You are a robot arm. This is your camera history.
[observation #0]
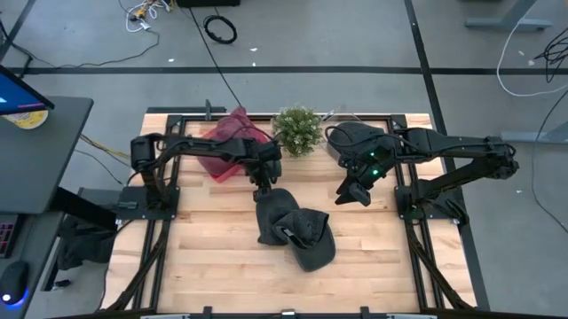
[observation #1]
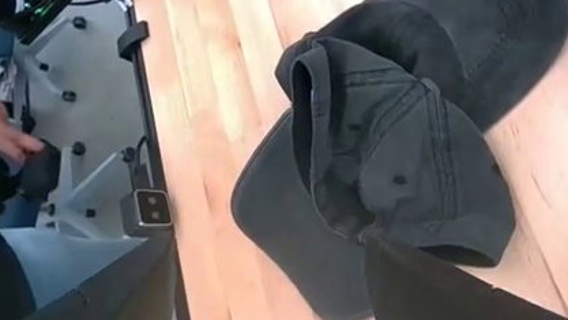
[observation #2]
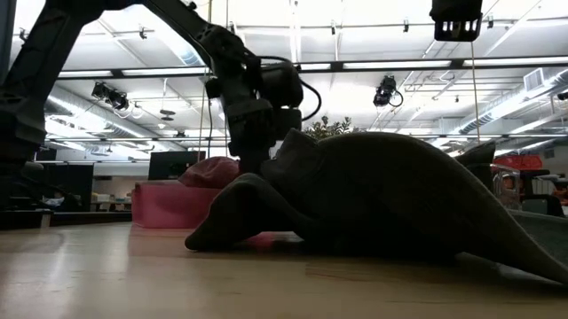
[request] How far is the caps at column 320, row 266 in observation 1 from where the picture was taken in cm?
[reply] 37.9 cm
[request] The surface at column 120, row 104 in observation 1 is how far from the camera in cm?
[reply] 191.1 cm
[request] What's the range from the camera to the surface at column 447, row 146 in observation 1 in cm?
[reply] 31.3 cm
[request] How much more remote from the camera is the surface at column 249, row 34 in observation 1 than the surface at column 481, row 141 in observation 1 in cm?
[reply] 18.4 cm
